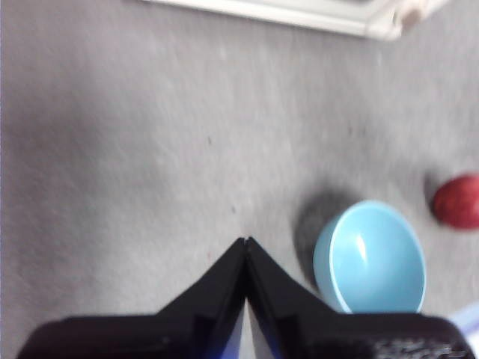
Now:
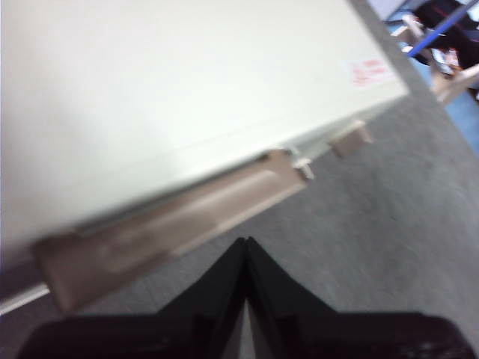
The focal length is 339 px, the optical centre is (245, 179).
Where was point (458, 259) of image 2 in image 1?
out of view
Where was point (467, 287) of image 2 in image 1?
out of view
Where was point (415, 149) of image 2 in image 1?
out of view
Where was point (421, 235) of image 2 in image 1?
out of view
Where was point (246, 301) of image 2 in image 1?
on the gripper
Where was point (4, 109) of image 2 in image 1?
out of view
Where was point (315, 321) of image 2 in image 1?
on the gripper
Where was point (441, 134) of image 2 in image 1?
out of view
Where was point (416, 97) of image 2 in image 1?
out of view
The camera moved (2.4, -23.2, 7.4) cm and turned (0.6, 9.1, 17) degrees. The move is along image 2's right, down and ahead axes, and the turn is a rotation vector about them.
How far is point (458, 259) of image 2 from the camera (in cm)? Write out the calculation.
In image 1: out of view, so can't triangulate
Depth ≈ 57.4 cm
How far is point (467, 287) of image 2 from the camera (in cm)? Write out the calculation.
In image 1: out of view, so can't triangulate
Depth ≈ 55.6 cm
